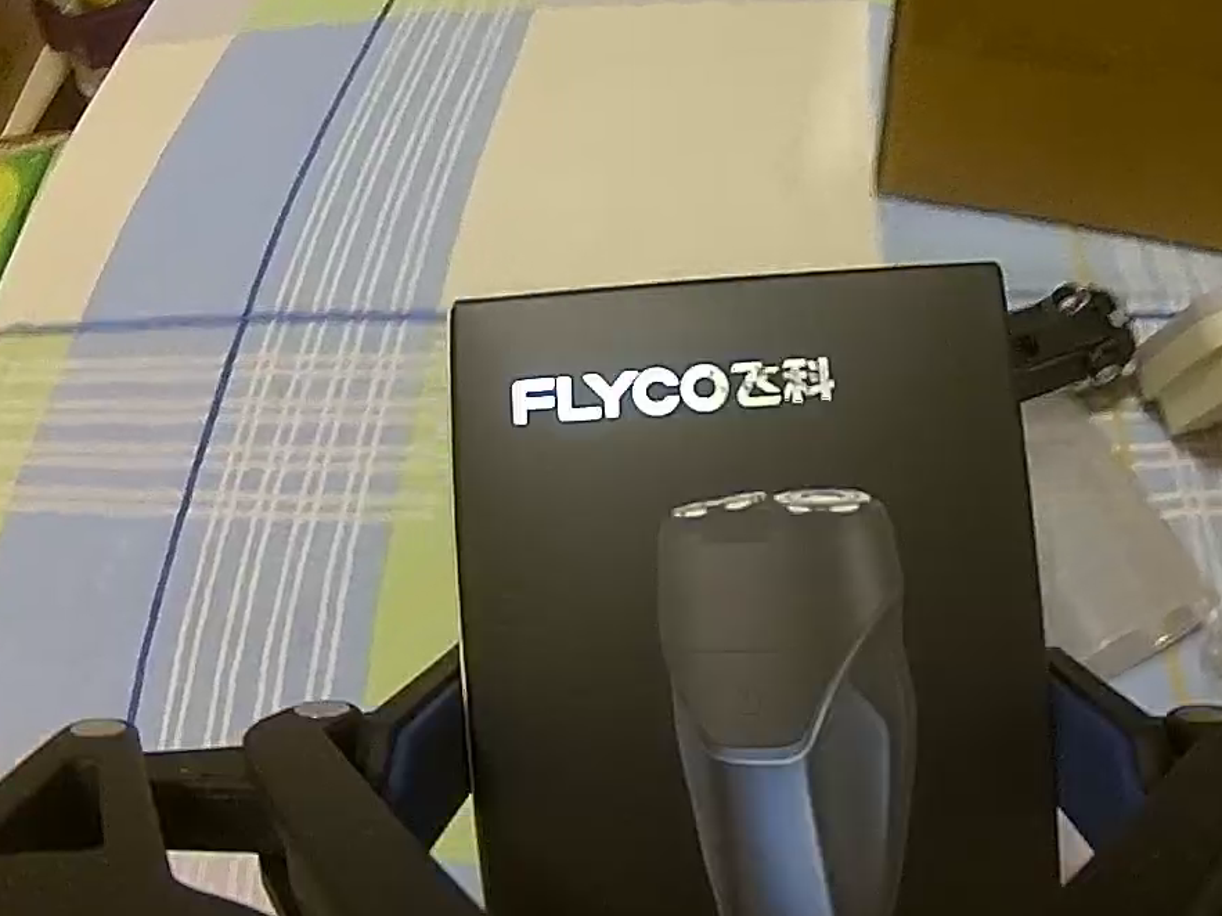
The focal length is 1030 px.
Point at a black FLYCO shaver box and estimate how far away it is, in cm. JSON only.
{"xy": [756, 628], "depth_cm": 12.1}
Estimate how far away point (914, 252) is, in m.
0.344
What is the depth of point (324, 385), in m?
0.311
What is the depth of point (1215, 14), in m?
0.264
